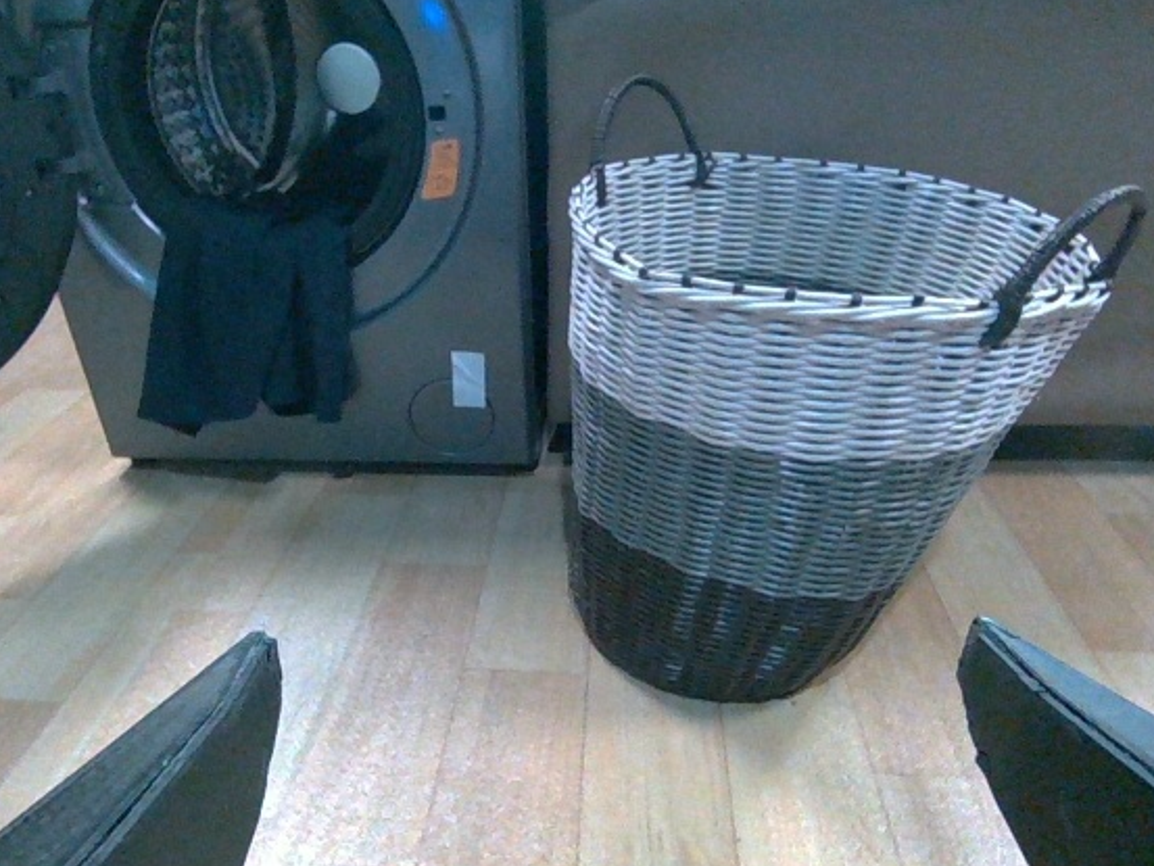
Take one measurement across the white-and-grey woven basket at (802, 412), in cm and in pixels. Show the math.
Physical size: about 51.8 cm
Edges: (818, 676), (861, 166)
Size in pixels = sqrt((861 - 818)^2 + (676 - 166)^2) = 512 px
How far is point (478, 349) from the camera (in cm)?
100.3
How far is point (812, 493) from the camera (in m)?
0.653
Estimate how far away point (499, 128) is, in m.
0.876
